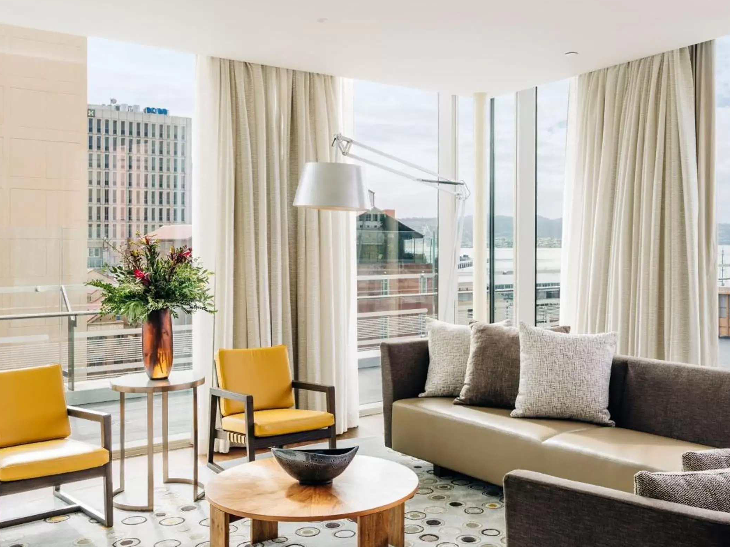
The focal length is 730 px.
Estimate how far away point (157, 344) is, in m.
3.95
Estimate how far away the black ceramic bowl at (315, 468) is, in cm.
288.3
